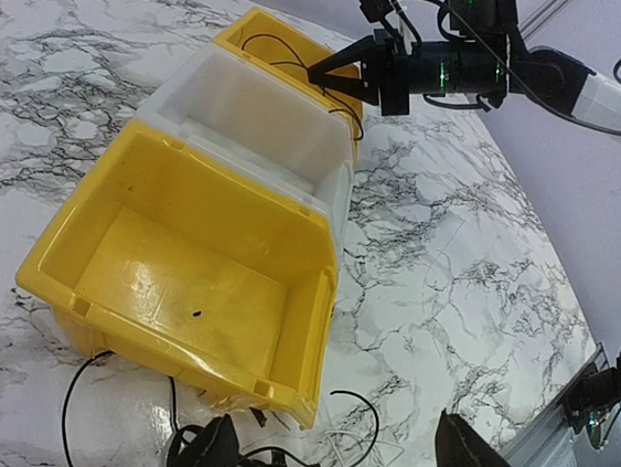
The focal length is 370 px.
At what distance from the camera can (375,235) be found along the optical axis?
1.249ft

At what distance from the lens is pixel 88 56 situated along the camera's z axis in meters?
0.303

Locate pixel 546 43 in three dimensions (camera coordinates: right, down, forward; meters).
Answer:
(0.569, -0.472, 0.703)

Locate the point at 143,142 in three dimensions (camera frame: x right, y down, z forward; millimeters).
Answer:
(-99, -53, 201)

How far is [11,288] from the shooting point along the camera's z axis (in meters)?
0.183

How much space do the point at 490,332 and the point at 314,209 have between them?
301 millimetres

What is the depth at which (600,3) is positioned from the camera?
56.8cm

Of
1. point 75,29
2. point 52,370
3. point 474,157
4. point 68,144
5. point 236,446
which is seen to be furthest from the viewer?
point 474,157

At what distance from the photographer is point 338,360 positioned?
28.2 cm

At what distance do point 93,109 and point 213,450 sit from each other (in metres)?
0.309

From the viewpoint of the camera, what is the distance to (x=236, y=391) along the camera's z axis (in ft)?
0.526

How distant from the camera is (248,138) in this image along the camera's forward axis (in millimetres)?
337

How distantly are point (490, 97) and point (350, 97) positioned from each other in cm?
15.8

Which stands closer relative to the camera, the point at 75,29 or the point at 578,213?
the point at 75,29

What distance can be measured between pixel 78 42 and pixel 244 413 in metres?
0.383

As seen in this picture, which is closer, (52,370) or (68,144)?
(52,370)

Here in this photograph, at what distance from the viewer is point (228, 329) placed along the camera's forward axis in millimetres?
247

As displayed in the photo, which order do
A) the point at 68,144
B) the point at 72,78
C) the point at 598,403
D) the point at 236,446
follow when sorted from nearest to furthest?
the point at 236,446
the point at 68,144
the point at 72,78
the point at 598,403

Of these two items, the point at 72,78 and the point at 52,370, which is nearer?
the point at 52,370

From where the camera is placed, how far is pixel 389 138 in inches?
19.84

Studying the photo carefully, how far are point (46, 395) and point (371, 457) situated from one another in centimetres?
23.0

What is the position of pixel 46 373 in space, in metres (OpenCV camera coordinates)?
(-0.157, 0.081, 0.172)

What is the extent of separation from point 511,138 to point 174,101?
2.696 feet
